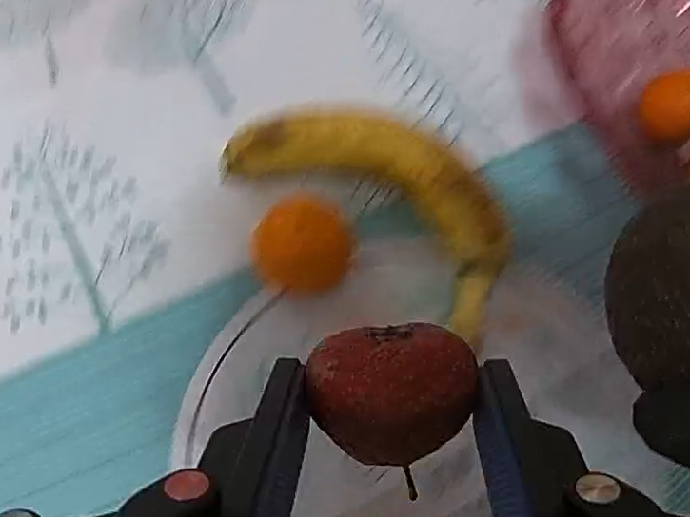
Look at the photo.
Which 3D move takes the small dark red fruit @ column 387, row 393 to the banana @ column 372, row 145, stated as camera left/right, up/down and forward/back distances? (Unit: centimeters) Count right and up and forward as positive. -0.5, 6.7, 15.4
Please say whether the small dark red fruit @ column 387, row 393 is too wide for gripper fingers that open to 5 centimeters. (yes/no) no
